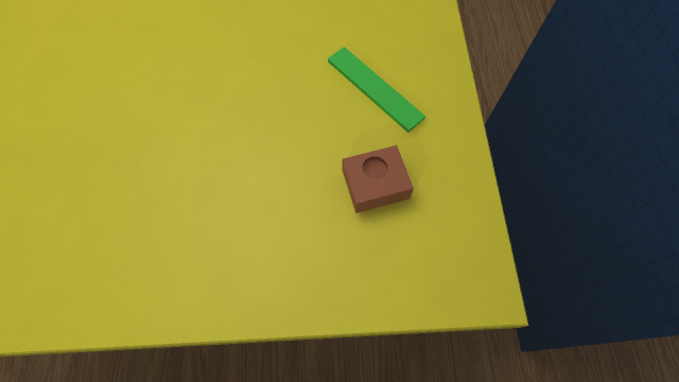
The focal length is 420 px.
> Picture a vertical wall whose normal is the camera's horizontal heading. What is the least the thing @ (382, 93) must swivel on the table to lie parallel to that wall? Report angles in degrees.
48°
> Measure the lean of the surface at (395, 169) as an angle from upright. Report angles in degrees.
90°
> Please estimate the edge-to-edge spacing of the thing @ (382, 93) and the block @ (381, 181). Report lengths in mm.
43 millimeters
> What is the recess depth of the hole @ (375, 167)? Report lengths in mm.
9 millimeters
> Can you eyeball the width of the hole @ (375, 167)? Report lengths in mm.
32 millimeters
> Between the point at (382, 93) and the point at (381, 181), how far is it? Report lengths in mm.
151 millimeters
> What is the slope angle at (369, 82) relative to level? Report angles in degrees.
0°
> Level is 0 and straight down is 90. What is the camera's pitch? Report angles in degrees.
67°
